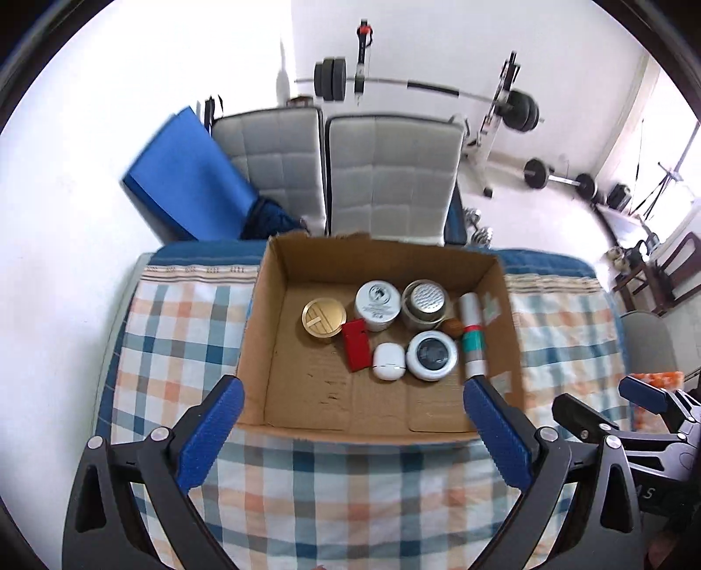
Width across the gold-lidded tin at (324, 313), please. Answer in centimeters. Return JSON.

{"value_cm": 6.6}

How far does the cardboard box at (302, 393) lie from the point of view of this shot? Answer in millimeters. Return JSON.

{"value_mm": 364}

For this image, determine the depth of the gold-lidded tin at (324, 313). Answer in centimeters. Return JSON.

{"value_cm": 39.4}

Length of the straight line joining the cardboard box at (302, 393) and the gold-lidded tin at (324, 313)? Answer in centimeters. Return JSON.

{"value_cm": 12.1}

